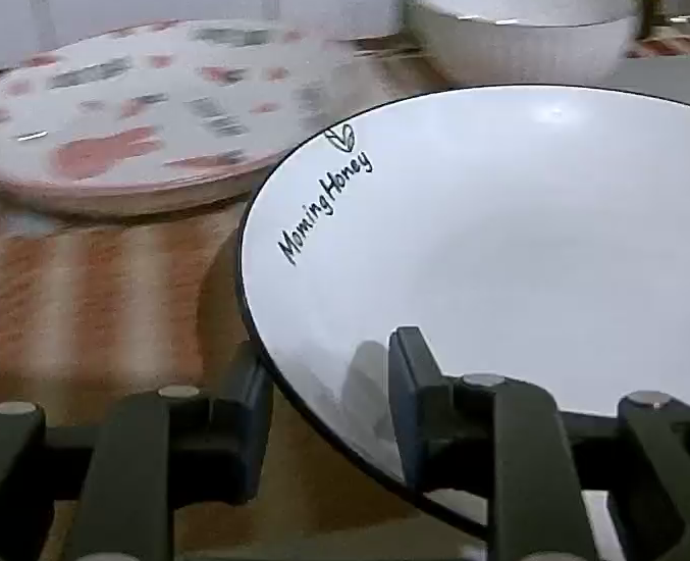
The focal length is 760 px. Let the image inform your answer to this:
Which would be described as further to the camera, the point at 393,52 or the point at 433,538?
the point at 393,52

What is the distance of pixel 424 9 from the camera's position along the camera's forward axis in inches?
14.30

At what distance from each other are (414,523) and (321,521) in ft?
0.079

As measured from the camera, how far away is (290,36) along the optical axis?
408mm

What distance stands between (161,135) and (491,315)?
0.220 m

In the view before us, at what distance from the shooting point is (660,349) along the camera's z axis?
19.9 cm

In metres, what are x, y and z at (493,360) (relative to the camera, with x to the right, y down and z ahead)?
(0.039, 0.021, 0.197)

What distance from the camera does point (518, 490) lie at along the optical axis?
0.261 ft

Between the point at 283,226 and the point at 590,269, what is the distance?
0.309 ft

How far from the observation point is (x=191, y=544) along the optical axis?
0.614 feet

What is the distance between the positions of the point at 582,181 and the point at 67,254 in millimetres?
199

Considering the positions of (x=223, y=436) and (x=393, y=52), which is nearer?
(x=223, y=436)

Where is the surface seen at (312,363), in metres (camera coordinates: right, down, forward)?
(-0.007, 0.019, 0.169)

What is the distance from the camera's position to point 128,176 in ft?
1.091

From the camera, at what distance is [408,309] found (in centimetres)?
20.8

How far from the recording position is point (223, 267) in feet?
0.937

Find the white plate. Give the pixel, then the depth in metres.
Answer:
(574, 247), 0.230 metres

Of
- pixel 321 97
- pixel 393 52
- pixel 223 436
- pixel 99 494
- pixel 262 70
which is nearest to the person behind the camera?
pixel 99 494
